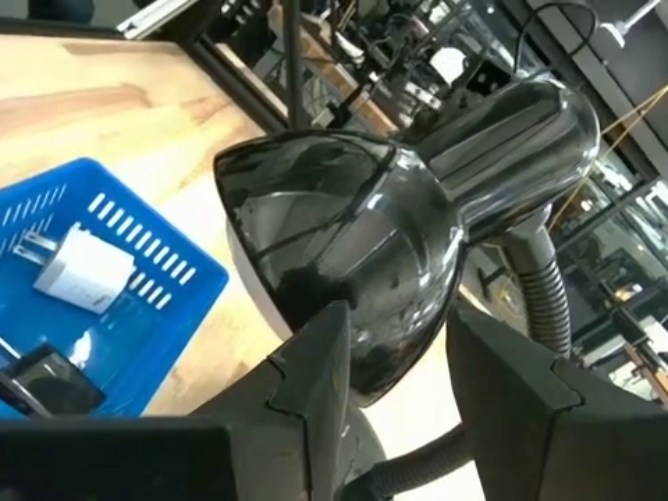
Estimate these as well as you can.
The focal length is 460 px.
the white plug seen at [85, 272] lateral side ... Left
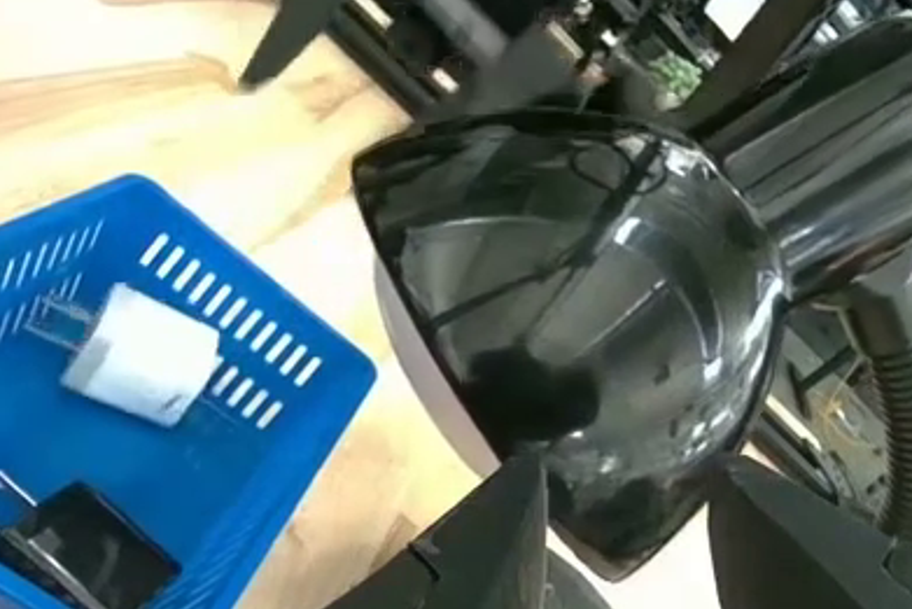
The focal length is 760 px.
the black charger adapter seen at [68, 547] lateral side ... Left
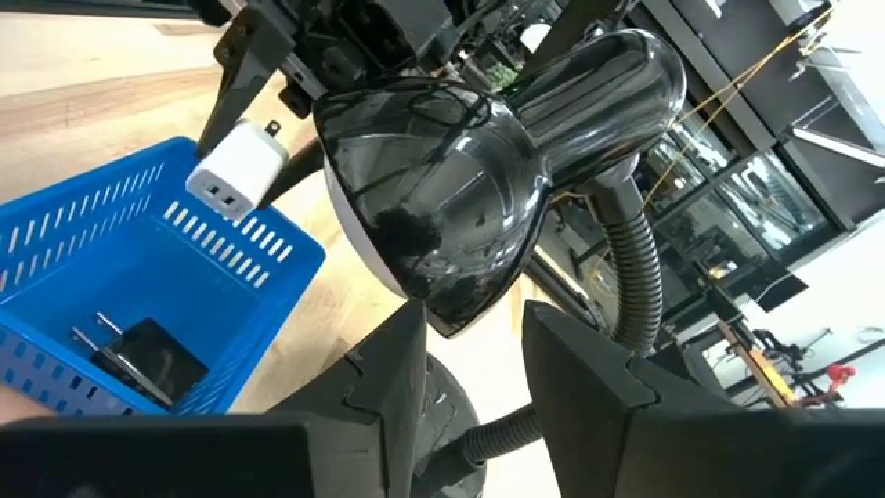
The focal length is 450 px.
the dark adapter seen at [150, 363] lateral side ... Left
